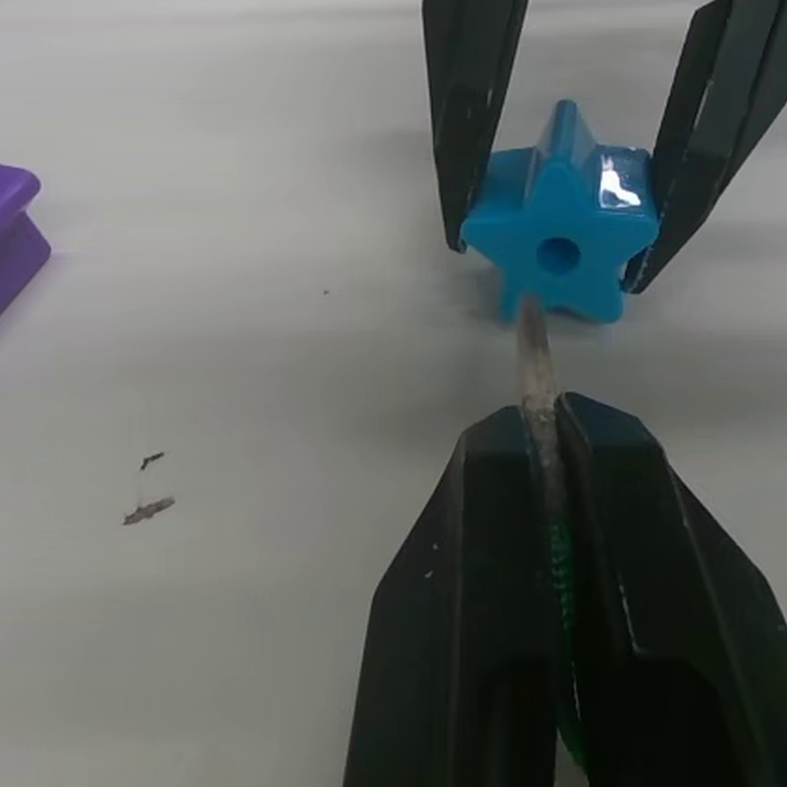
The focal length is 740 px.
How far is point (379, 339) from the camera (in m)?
0.137
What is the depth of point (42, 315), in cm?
14.3
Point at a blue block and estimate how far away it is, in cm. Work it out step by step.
Pixel: (562, 213)
Opposite edges: (482, 185), (633, 253)
Span in the image = sqrt((633 - 482)^2 + (253 - 185)^2) = 166 px
True span ≈ 3.0 cm
Depth = focal length * true span / span in the image = 740 * 3.0 / 166 = 13.4 cm
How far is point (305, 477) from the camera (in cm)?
11.6
